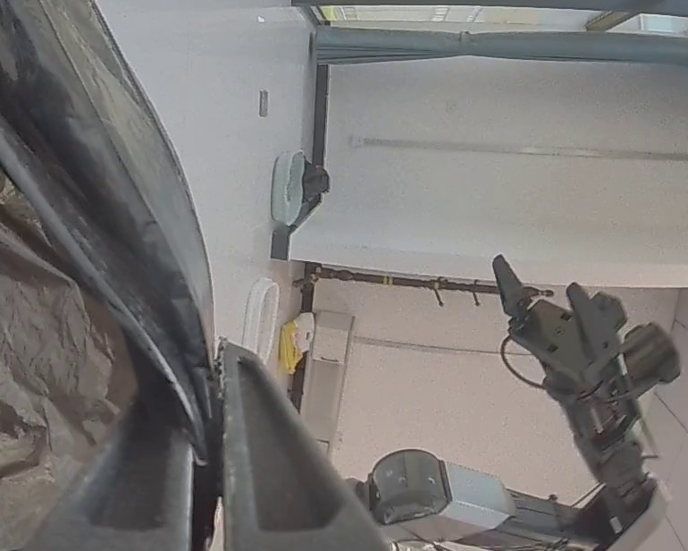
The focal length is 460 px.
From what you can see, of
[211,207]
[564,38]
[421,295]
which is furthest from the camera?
[421,295]

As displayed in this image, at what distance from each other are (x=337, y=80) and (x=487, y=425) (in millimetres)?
2994

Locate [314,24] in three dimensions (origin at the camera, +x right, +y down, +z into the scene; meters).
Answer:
(-0.130, -1.633, 2.802)

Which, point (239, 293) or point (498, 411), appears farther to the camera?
point (498, 411)

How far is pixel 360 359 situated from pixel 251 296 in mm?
1976

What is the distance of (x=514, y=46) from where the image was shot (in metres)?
2.847

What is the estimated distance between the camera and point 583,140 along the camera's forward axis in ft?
10.576

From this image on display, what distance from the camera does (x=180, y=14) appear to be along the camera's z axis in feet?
3.260

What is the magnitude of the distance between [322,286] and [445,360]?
1.141 meters

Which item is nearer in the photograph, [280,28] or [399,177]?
[280,28]

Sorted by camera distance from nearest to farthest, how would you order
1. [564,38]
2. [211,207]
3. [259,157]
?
1. [211,207]
2. [259,157]
3. [564,38]

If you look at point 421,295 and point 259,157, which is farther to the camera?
point 421,295

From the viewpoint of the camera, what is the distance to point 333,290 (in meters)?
3.832

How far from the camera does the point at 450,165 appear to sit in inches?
130.70

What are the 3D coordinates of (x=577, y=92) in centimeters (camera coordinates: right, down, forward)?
(173.3, -115.5, 313.4)

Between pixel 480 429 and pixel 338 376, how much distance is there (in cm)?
125.6

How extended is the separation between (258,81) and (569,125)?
2.440 metres

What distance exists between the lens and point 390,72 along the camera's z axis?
3177 mm

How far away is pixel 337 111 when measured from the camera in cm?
326.8

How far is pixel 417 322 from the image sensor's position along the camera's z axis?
384.9 cm

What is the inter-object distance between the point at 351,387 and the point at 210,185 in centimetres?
290.3

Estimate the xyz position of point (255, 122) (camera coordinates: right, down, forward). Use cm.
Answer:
(-34.7, -61.7, 182.0)

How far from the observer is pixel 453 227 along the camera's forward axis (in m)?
3.429
